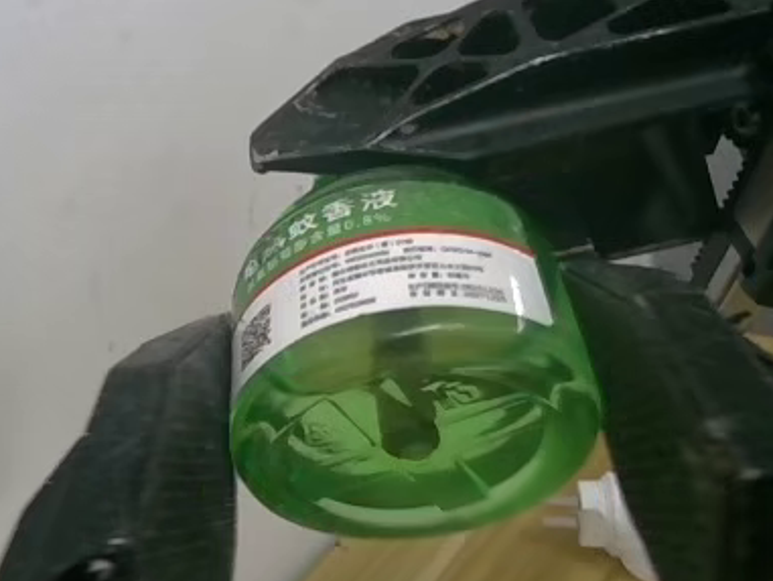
How far is the small green translucent liquid bottle at 412,386 from where the picture was taken?
(1) 35 millimeters
(2) 22 millimeters
(3) 54 millimeters
(4) 85 millimeters
4
I'm curious how wide the small green translucent liquid bottle at 412,386 is.
(1) 23 millimeters
(2) 39 millimeters
(3) 14 millimeters
(4) 65 millimeters
2
